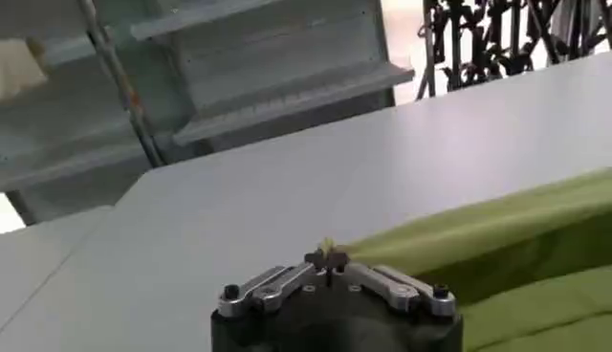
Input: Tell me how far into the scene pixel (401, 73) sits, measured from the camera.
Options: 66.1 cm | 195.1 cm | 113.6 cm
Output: 113.6 cm
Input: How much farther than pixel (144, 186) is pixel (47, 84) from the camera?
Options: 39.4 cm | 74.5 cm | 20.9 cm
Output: 74.5 cm
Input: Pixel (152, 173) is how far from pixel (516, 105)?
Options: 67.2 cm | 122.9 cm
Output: 67.2 cm
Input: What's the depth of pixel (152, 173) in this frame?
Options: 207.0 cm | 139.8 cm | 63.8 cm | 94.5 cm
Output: 63.8 cm
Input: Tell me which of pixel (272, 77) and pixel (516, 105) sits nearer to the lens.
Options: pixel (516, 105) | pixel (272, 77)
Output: pixel (516, 105)
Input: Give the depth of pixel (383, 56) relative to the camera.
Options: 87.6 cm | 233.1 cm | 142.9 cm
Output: 142.9 cm
